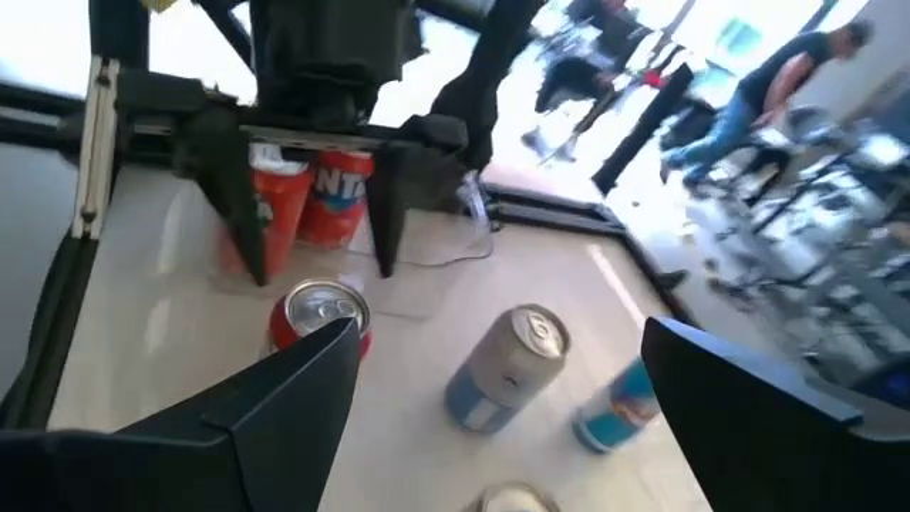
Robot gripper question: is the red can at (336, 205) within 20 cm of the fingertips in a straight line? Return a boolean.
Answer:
False
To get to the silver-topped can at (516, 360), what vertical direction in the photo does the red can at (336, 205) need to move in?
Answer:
Down
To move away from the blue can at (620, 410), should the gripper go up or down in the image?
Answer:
Up
